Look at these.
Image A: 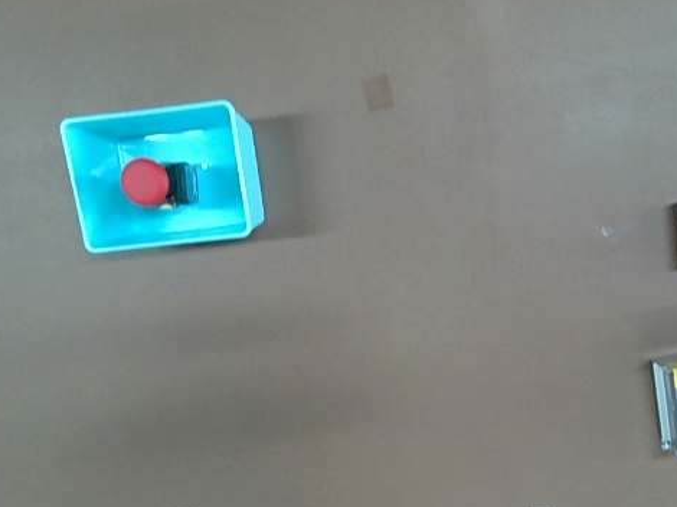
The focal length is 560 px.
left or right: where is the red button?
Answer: left
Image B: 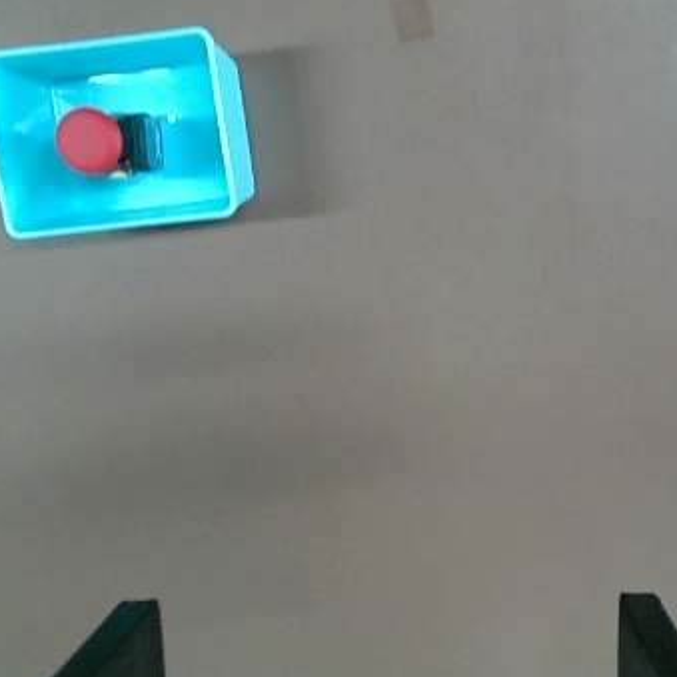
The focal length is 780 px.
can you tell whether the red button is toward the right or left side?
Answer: left
